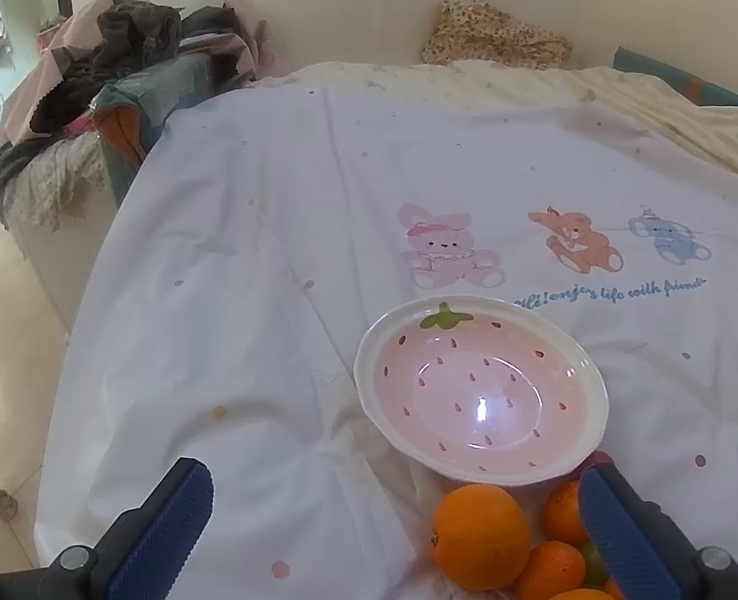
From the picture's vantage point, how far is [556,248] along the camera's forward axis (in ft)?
1.600

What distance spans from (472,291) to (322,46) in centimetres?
139.6

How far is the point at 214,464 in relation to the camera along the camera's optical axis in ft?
0.868

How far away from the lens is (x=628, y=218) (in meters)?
0.545

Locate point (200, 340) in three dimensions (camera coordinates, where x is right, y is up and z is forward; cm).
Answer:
(-14.2, -3.2, 35.2)

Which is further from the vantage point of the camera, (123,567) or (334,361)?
(334,361)

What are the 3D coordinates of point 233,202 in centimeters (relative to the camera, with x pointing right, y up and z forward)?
(-17.0, 12.4, 52.8)

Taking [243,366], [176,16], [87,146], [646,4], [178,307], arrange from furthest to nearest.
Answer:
[646,4]
[176,16]
[87,146]
[178,307]
[243,366]

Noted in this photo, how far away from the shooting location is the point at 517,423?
315 millimetres

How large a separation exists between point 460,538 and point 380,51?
169.8 centimetres

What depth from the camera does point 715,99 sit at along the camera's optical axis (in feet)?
2.932

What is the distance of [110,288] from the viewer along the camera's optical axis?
0.390 m

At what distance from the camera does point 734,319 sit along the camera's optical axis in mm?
379

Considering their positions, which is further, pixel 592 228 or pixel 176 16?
pixel 176 16

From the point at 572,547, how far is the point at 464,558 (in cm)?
7.3

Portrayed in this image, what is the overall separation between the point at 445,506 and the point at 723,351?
357 mm

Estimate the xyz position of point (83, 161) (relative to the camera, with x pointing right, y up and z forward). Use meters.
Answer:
(-0.502, 0.253, 0.631)

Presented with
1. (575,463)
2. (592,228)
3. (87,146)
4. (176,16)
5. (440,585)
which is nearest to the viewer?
(440,585)

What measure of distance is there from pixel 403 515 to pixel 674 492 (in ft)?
0.662

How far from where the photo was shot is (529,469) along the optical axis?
0.264 meters

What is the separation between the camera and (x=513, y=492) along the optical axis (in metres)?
0.262

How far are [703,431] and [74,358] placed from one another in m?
0.559

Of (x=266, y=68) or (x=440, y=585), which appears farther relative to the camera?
(x=266, y=68)
